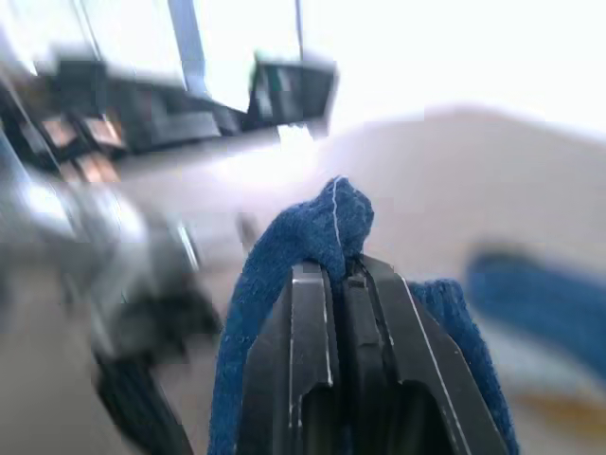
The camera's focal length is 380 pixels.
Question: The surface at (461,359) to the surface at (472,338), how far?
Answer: around 1.0 inches

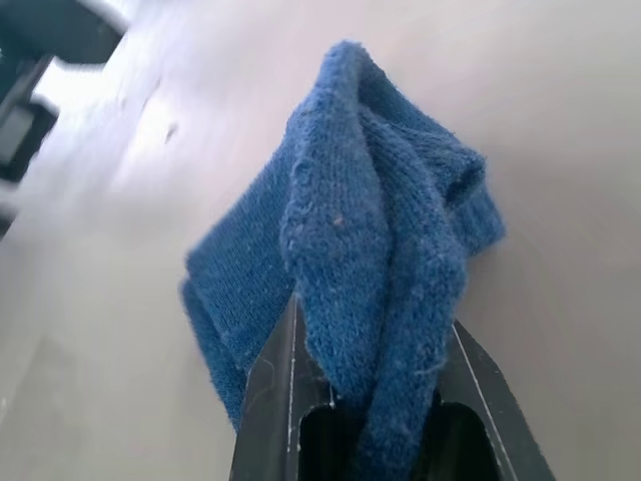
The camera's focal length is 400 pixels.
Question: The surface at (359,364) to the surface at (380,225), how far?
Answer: around 0.9 inches

